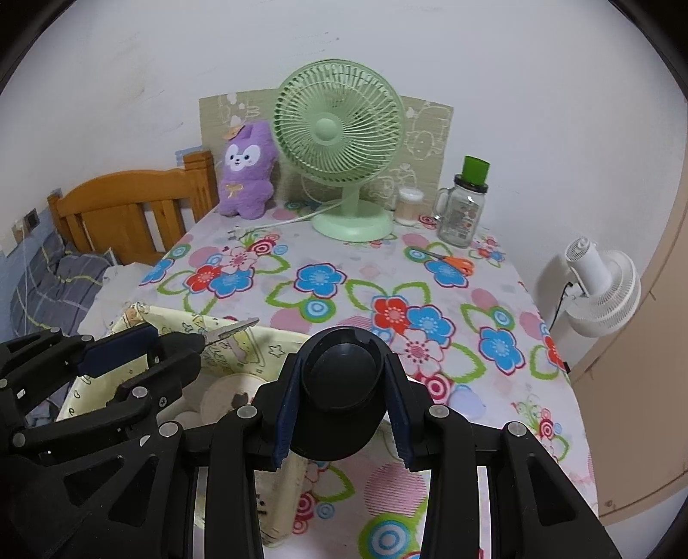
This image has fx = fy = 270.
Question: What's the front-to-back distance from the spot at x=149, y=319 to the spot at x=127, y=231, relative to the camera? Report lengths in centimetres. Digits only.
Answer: 45.0

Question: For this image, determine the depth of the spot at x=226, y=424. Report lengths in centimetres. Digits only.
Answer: 7.0

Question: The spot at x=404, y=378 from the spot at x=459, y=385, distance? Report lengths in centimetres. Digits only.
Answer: 22.4

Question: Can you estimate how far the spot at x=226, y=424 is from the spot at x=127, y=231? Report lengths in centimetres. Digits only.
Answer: 94.4

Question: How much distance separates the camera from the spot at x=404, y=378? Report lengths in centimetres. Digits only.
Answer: 9.9

